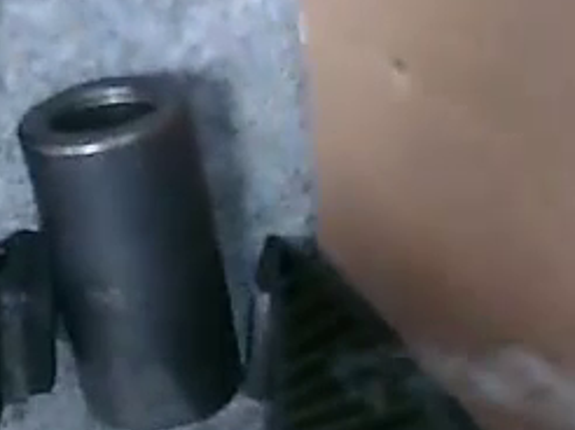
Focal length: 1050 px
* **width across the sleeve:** 0.017 m
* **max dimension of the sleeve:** 0.036 m
